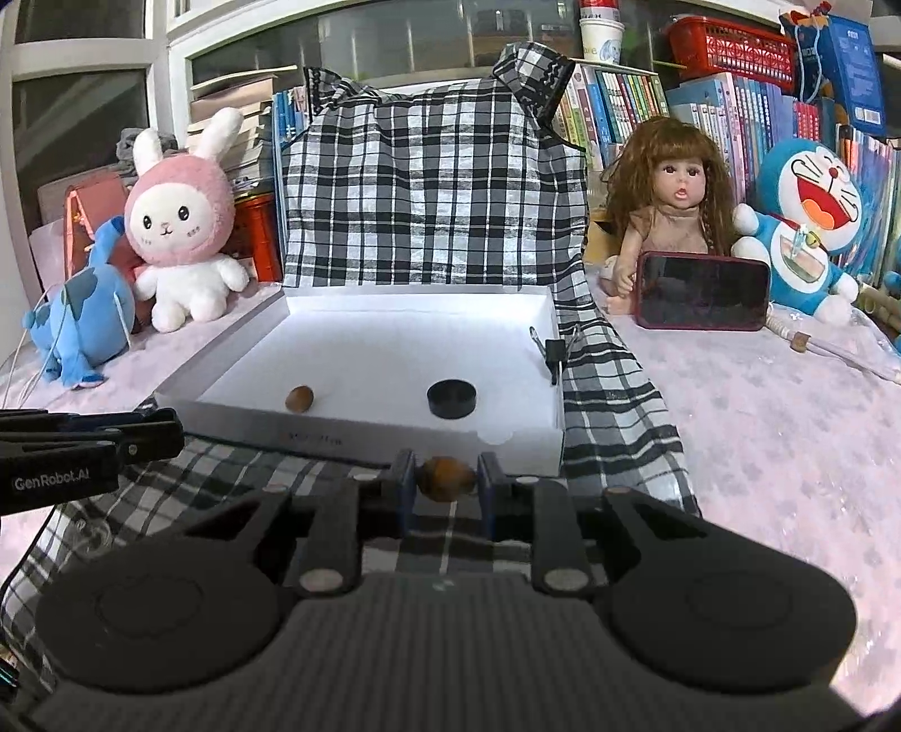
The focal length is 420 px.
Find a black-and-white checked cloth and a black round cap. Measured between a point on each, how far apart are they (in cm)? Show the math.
Black-and-white checked cloth: at (455, 184), depth: about 50.0 cm
Black round cap: at (451, 397), depth: about 29.3 cm
Difference in the image plane: about 24.8 cm
Depth difference = 50.0 - 29.3 = 20.7 cm
Distance = sqrt(difference in the image plane^2 + depth difference^2) = sqrt(24.8^2 + 20.7^2) = 32.3 cm
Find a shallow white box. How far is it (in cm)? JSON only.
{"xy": [370, 349], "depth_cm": 38.6}
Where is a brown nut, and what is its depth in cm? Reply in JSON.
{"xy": [298, 400], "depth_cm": 30.0}
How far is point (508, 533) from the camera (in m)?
0.089
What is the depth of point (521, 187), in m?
0.485
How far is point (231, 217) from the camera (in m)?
0.491
